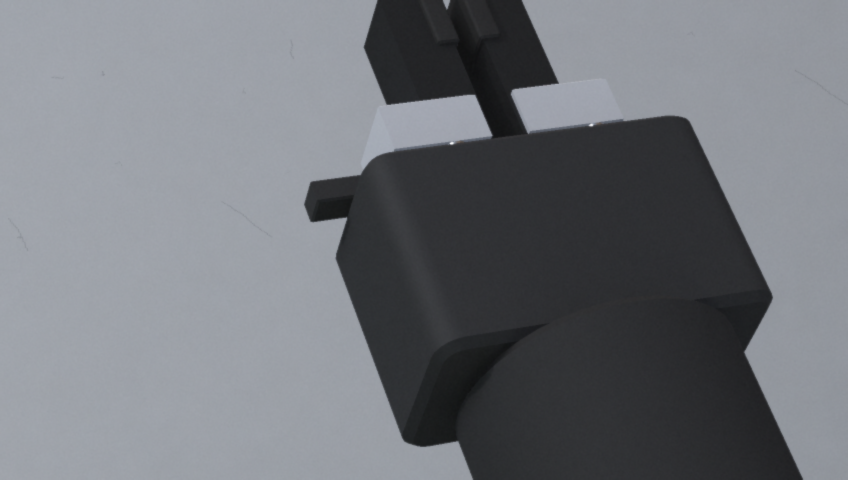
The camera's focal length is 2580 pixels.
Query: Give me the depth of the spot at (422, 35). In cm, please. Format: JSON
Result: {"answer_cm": 59.5}
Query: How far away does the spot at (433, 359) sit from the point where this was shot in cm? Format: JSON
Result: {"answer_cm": 53.4}
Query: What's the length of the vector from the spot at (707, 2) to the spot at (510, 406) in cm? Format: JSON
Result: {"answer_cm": 123.2}
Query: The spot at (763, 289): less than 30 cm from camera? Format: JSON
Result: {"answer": false}
